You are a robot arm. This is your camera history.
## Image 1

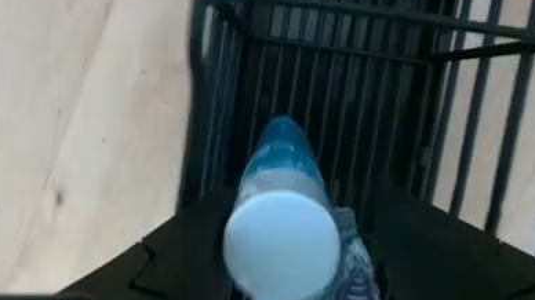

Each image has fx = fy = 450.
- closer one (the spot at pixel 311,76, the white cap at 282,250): the white cap at 282,250
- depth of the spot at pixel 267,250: 8.2 centimetres
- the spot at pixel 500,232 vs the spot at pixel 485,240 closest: the spot at pixel 485,240
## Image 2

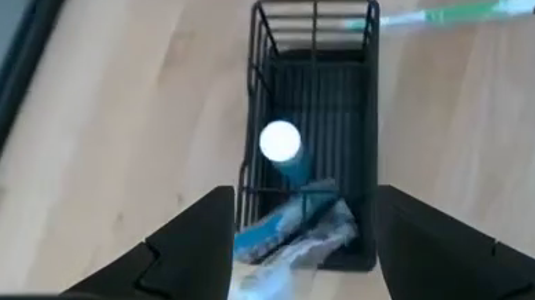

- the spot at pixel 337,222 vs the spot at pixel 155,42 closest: the spot at pixel 337,222
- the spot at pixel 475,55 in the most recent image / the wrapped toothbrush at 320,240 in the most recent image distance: 18.3 centimetres
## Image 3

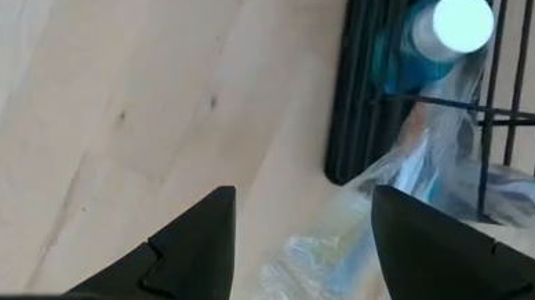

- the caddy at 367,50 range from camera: 23.5 centimetres
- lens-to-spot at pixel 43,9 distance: 23.6 centimetres
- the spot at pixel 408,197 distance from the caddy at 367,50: 15.2 centimetres
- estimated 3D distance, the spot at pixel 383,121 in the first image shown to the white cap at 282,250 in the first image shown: 10.4 centimetres
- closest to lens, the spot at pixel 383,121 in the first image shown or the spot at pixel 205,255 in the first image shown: the spot at pixel 205,255 in the first image shown
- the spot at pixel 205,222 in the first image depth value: 8.4 centimetres
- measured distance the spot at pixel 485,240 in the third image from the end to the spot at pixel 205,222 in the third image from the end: 4.9 centimetres
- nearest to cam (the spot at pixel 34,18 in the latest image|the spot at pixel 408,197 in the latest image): the spot at pixel 408,197 in the latest image
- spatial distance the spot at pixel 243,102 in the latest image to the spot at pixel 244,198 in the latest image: 5.4 centimetres
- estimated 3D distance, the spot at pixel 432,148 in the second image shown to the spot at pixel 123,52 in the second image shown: 26.3 centimetres
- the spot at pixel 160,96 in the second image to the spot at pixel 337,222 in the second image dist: 17.5 centimetres
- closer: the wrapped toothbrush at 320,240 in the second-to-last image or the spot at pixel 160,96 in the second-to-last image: the wrapped toothbrush at 320,240 in the second-to-last image
